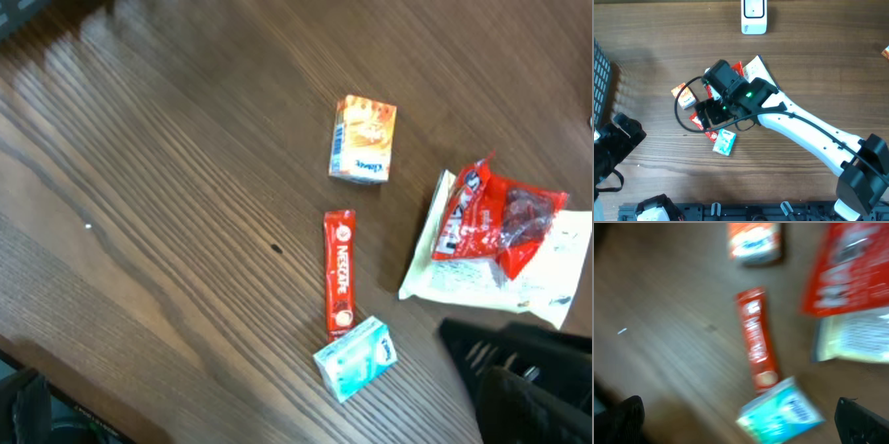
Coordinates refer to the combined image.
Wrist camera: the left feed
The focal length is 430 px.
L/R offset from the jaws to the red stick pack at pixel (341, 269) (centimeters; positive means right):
+7.5
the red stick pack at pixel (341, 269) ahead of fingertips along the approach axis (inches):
11.3
